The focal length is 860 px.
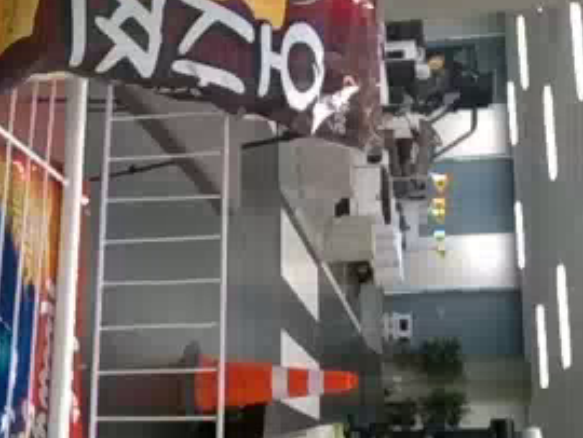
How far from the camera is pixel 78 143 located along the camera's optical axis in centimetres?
52.7

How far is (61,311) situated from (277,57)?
0.629 ft

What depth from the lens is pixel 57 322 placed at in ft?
1.609

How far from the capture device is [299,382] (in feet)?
12.522

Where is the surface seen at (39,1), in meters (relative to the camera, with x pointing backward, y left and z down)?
(-0.422, 0.124, -0.107)

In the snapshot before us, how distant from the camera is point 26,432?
1.512 feet

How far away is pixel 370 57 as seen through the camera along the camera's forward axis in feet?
1.729

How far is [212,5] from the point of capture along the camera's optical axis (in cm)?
45.2

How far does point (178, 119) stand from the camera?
4.349 feet

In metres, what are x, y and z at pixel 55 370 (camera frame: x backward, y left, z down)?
(-0.483, 0.137, 0.088)

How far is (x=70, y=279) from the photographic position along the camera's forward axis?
49.7 cm

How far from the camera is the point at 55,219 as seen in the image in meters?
0.504

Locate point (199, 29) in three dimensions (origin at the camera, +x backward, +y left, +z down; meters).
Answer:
(-0.447, 0.048, -0.098)
